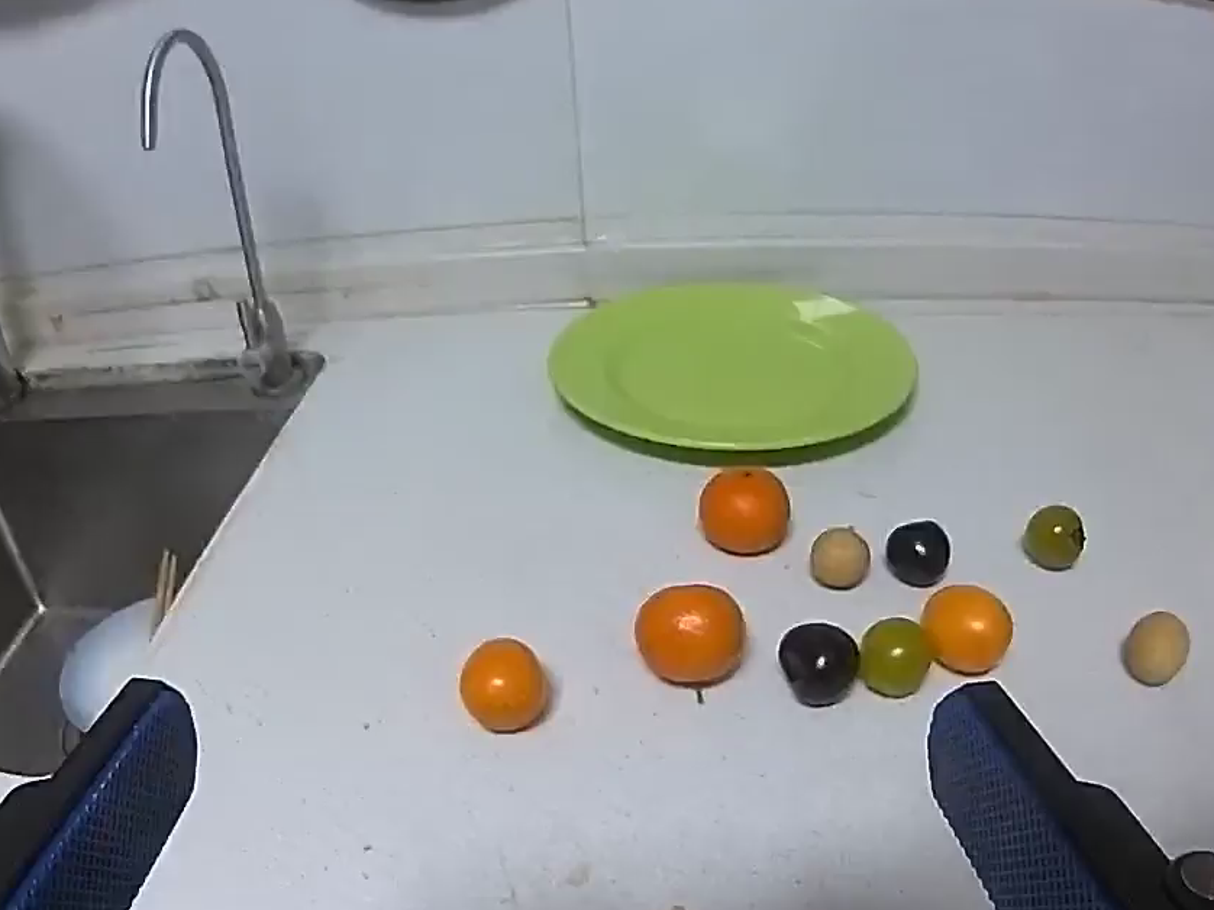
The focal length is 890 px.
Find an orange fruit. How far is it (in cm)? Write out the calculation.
Position in the image: (688, 631)
Opposite edges: (635, 636), (745, 636)
Size in the image = 745 - 635 = 110 px
True size ≈ 3.9 cm
Depth = focal length × true size / size in the image = 890 × 3.9 / 110 = 31.6 cm
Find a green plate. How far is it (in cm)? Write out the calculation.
Position in the image: (713, 362)
Opposite edges: (549, 368), (916, 368)
Size in the image = 916 - 549 = 367 px
True size ≈ 21.5 cm
Depth = focal length × true size / size in the image = 890 × 21.5 / 367 = 52.1 cm
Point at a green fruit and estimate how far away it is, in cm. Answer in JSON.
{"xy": [898, 657], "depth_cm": 29.6}
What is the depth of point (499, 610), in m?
0.366
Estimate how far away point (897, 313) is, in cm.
60.0
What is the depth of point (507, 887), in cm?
25.0
